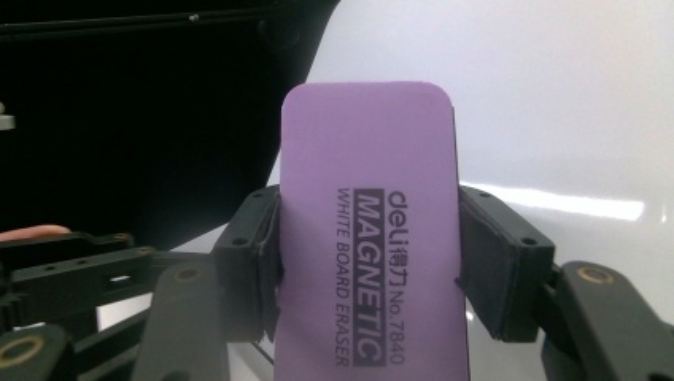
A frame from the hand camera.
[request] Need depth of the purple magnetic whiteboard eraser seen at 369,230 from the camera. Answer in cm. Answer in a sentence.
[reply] I'd estimate 8 cm.
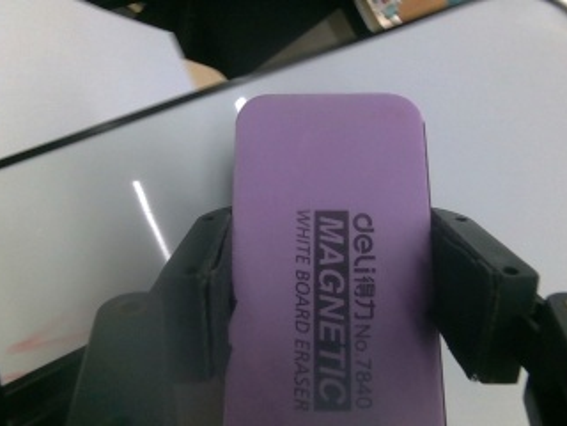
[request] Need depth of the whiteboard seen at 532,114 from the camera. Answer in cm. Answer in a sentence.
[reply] I'd estimate 14 cm.
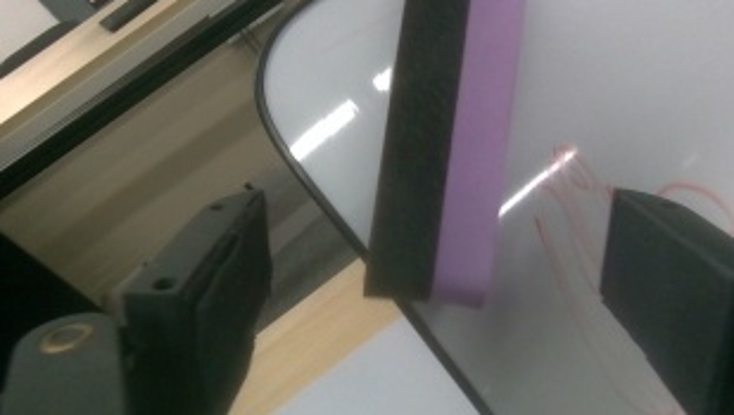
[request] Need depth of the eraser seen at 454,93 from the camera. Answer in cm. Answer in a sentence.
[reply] I'd estimate 11 cm.
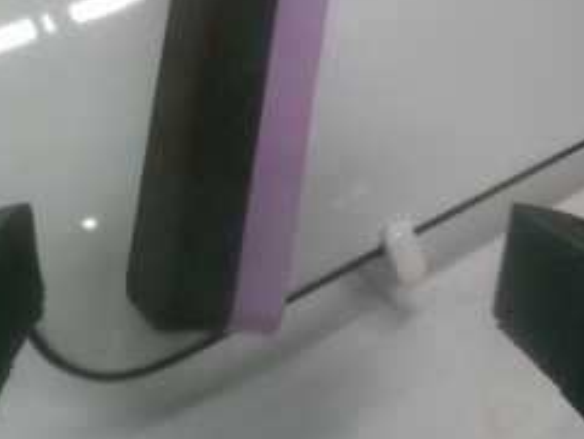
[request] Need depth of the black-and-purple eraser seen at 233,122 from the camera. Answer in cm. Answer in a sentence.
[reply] I'd estimate 11 cm.
